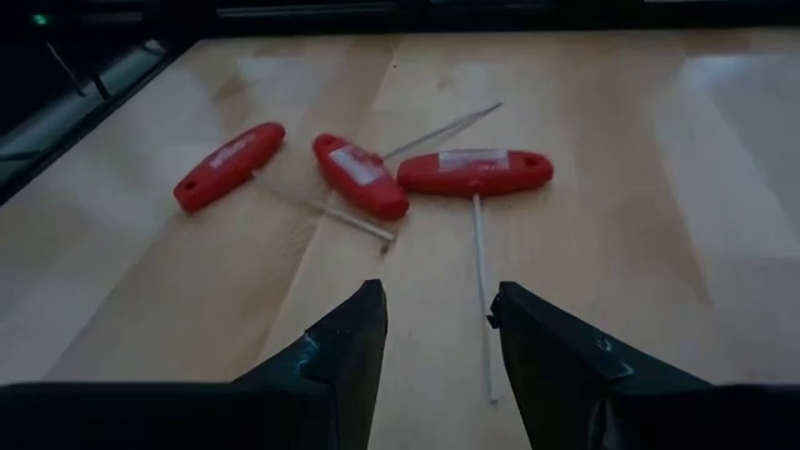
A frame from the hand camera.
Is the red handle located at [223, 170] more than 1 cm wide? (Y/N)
Y
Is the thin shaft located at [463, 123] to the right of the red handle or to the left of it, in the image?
right
